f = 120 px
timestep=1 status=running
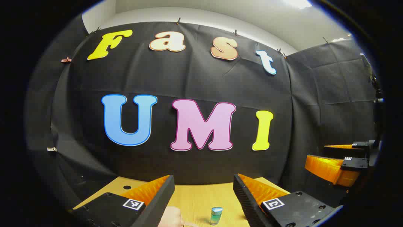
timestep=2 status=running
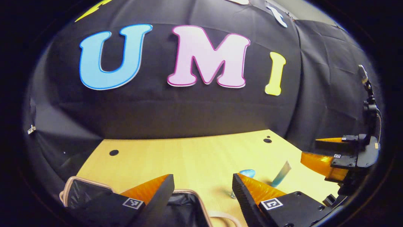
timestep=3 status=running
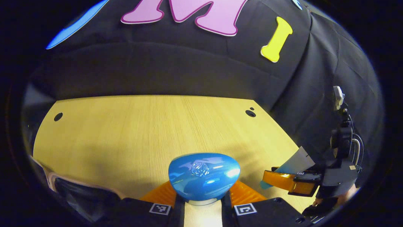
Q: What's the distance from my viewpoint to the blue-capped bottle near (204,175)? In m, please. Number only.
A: 0.076
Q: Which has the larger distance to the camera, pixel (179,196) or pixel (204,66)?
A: pixel (204,66)
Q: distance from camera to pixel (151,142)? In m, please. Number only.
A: 0.295
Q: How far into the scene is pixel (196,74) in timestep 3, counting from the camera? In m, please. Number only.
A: 0.430
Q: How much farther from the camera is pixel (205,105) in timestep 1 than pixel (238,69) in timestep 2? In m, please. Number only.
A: 0.168
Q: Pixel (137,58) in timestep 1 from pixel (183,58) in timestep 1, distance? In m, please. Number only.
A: 0.297
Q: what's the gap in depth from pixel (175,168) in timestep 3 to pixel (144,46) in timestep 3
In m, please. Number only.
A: 0.207
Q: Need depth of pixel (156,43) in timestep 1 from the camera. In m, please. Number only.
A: 0.658
